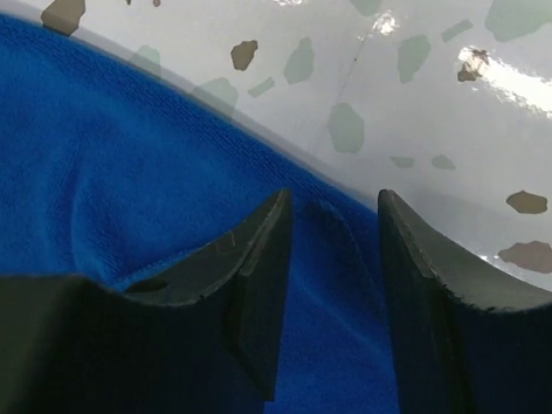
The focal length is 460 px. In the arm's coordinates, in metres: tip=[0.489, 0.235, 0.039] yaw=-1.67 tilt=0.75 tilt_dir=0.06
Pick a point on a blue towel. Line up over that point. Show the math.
Blue towel: pixel (92, 172)
Where the gripper would land: (342, 186)
Offset right in the picture ≈ -0.100 m
Offset up in the picture ≈ 0.003 m
Picture right, in the arm's axes = (cos(yaw), sin(yaw)) = (cos(-1.67), sin(-1.67)) = (-0.099, -0.995)
Picture up, in the arm's axes = (-sin(yaw), cos(yaw)) = (0.995, -0.099)
Move = offset right · picture right + offset up · picture up = -0.100 · (-0.099, -0.995) + 0.003 · (0.995, -0.099) = (0.013, 0.099) m
Goal = tip + move = (0.489, 0.235) + (0.013, 0.099) = (0.502, 0.334) m
Length of the move = √(0.013² + 0.099²) = 0.100 m
Lined up before the move (within 0.02 m)? 0.100 ≥ 0.02, so no
